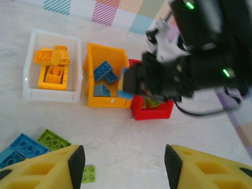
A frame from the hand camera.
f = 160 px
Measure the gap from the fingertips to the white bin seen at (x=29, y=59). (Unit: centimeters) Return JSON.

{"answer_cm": 33.9}

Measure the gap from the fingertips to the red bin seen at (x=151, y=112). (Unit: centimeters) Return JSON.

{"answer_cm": 35.2}

